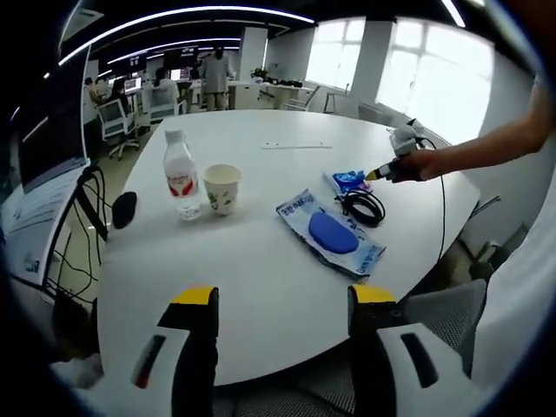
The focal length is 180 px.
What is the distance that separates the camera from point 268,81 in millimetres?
3068

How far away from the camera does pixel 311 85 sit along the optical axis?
3858 millimetres

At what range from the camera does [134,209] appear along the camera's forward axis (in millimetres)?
307

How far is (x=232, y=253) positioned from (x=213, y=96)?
290.2 cm

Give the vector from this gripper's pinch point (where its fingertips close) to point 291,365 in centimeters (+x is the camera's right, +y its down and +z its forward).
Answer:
(1.3, 15.4, 4.9)

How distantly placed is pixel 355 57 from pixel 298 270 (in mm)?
4048

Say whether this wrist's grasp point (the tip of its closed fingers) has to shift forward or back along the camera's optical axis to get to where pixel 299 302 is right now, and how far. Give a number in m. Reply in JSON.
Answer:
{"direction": "forward", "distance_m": 0.120}

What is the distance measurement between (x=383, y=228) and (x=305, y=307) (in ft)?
0.90

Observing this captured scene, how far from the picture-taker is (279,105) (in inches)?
140.19

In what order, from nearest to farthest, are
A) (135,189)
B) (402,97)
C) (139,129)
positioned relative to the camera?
1. (135,189)
2. (402,97)
3. (139,129)

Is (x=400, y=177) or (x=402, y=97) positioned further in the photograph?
(x=402, y=97)

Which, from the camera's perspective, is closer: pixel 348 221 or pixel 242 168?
pixel 348 221

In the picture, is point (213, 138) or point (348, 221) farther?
point (213, 138)

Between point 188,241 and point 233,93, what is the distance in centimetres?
323.8

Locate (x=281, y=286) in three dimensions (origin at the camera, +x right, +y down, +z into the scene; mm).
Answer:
(-3, 119, 262)

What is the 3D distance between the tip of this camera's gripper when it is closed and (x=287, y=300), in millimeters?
148

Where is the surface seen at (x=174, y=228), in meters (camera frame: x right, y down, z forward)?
(-0.210, 0.038, 0.306)

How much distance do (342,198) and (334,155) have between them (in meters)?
0.28

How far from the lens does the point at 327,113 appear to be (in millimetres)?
3112

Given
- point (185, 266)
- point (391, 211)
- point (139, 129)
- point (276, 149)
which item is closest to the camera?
point (185, 266)

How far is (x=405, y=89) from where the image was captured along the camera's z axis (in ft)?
6.20

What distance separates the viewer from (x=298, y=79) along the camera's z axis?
426.3 cm

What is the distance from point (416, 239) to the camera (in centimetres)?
37.5

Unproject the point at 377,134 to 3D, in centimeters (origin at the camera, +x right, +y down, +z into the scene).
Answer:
(66.8, -52.6, 111.0)

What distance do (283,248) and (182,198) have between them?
0.649ft

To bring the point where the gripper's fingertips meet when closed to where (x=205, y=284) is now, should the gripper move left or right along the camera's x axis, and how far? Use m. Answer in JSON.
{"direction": "left", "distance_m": 0.115}

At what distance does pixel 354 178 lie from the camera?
1.616 feet
